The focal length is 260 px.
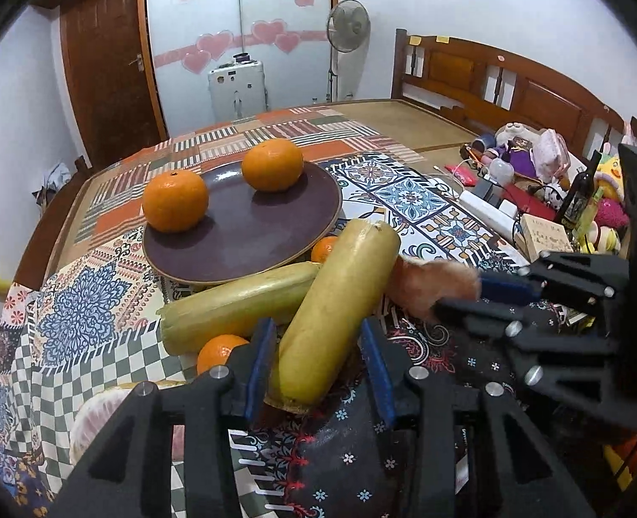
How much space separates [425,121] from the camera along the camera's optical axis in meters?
1.115

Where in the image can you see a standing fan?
(349, 27)

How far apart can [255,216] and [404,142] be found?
0.840 m

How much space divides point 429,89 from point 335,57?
80.4 centimetres

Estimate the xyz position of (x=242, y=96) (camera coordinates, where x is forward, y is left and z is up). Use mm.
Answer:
(1400, 492, 1051)

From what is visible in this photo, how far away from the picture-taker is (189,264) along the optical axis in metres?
0.193

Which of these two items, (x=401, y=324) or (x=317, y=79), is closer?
(x=401, y=324)

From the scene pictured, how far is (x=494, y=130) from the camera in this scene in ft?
3.127

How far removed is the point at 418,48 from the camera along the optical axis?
1075 millimetres

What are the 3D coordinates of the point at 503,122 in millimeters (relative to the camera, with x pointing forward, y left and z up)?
(888, -895, 656)

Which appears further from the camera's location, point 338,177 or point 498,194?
point 498,194

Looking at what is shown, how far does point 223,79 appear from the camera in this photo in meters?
1.277

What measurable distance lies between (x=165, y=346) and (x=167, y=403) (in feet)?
0.270

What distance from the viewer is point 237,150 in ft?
2.718

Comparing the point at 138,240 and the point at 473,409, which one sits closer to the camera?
the point at 473,409

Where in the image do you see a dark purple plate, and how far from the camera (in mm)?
(252, 242), 214 mm

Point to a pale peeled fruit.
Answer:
(93, 425)

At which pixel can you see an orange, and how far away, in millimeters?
[218,352], 120 millimeters

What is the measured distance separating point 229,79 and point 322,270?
171.8 centimetres

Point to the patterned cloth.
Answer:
(87,309)

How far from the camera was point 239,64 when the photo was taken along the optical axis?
4.243ft

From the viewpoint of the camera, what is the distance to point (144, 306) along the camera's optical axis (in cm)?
18.2
